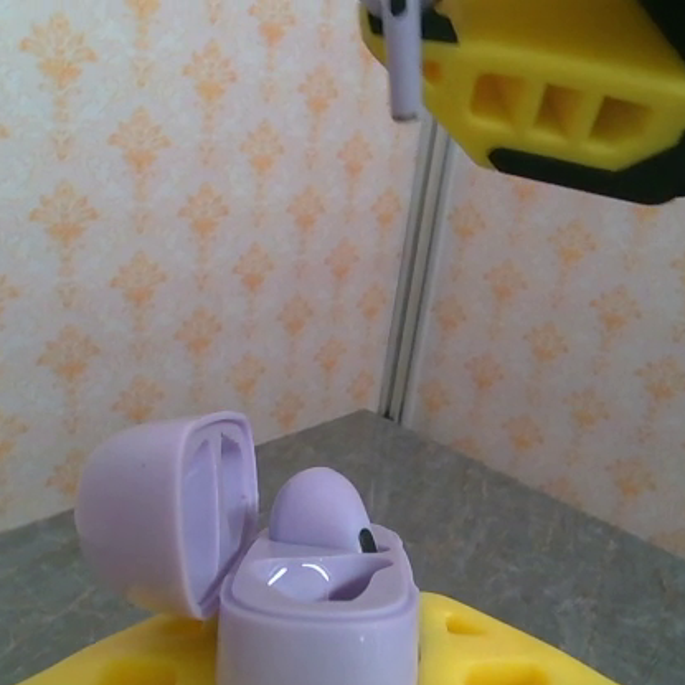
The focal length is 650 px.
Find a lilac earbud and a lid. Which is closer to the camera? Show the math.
Lilac earbud: pixel (317, 509), depth: about 8.2 cm
Lid: pixel (167, 491), depth: about 5.9 cm
Comparison: 5.9 < 8.2
Closer to the camera: lid
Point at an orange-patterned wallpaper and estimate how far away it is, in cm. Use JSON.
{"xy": [91, 215], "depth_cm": 55.8}
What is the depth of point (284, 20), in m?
0.627
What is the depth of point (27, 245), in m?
0.528
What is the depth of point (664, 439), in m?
0.723
